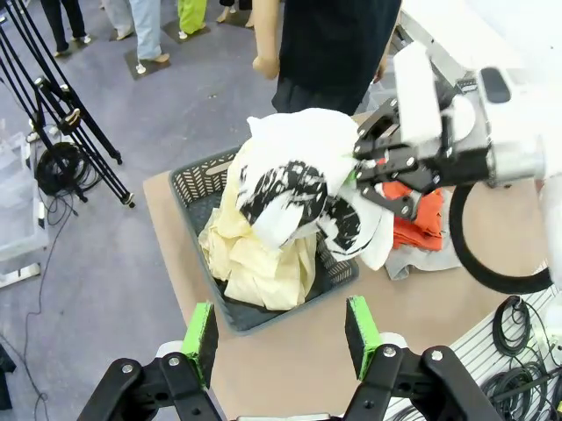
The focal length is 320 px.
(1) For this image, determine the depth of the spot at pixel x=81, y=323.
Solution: 1.27 metres, roughly.
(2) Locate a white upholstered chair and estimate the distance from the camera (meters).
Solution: I don't see any white upholstered chair in this image.
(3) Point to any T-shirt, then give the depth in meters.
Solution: x=289, y=184, 0.31 metres
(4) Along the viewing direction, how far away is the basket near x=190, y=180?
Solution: The camera is 0.57 metres from the basket near x=190, y=180.
